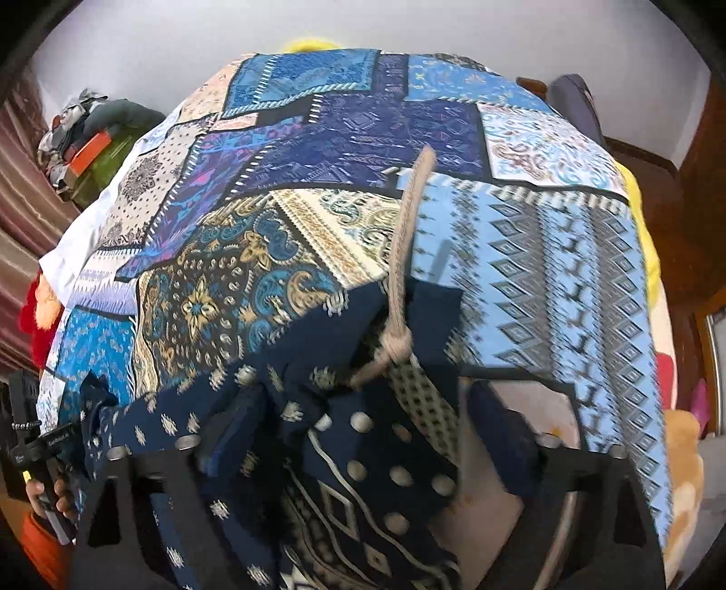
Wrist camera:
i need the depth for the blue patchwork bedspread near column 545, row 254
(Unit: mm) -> Approx. 143 millimeters
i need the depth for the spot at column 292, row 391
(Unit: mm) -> Approx. 96 millimeters
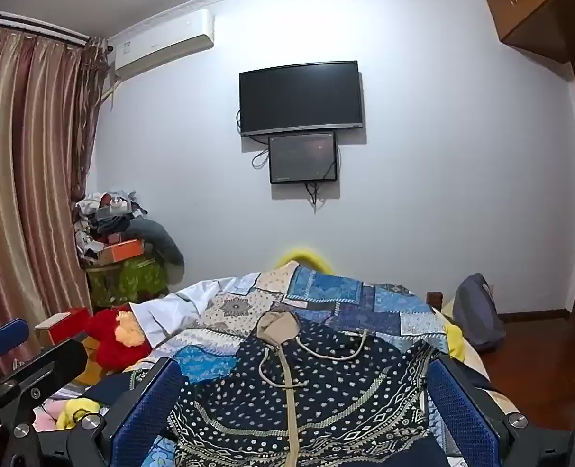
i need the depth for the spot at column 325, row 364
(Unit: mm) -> Approx. 574 millimeters
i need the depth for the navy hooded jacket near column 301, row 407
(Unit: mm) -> Approx. 465 millimeters
